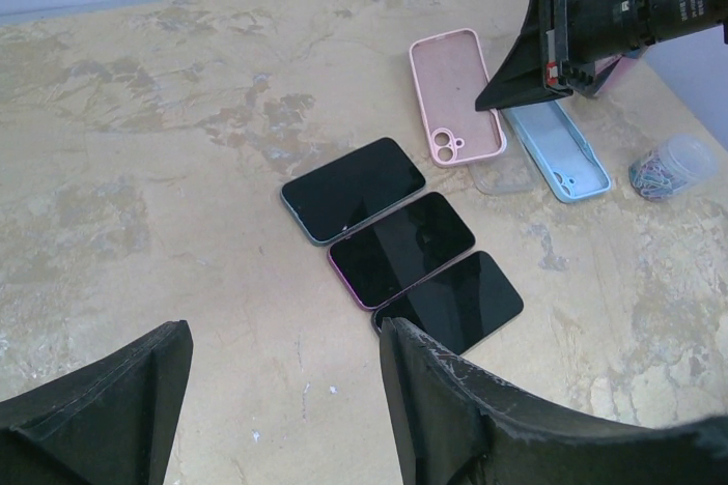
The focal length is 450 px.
The pink case @ column 464, row 130: left or right of the hand?
right
What's the sideways correction so the jaws line up with the dark phone @ column 347, row 191? (in meters) Positive means right.
+0.044
How far ahead, along the approach direction, is the pink case @ column 464, row 130 from the gripper fingers? (in meters)
0.340
What advance is still needed to bring the fingertips level with the dark phone @ column 347, row 191? (in meters)
0.257
